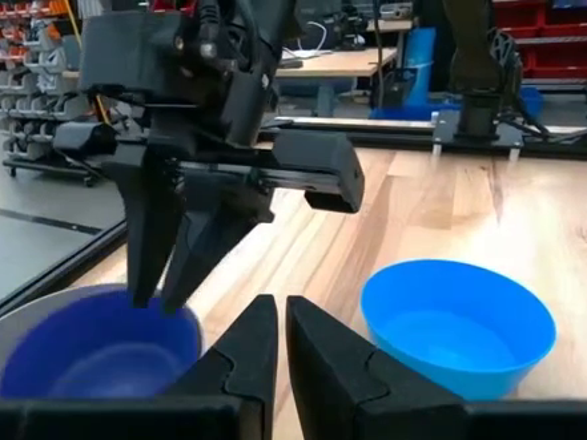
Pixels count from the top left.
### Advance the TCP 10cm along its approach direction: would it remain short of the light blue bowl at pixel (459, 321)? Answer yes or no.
Yes.

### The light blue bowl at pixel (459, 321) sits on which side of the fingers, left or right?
Right.

